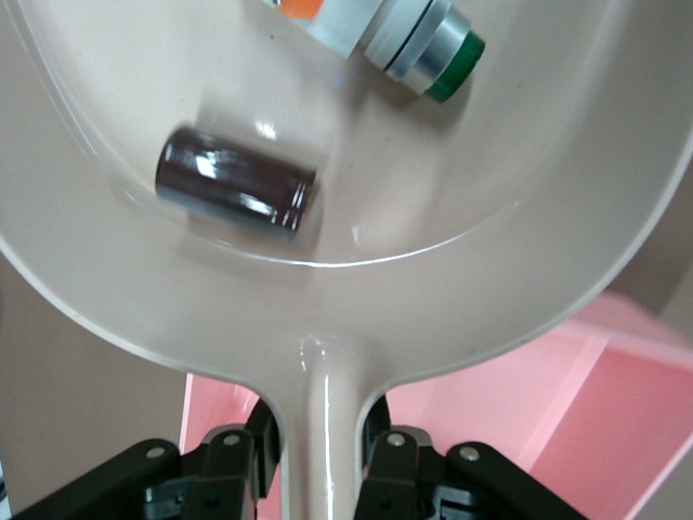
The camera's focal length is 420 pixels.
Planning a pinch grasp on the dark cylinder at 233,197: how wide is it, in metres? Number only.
0.028
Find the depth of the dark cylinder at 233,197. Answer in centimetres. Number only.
16.1
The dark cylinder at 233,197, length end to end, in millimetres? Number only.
57
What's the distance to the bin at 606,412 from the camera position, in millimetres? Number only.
328
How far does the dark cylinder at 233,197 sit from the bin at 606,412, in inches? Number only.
13.0
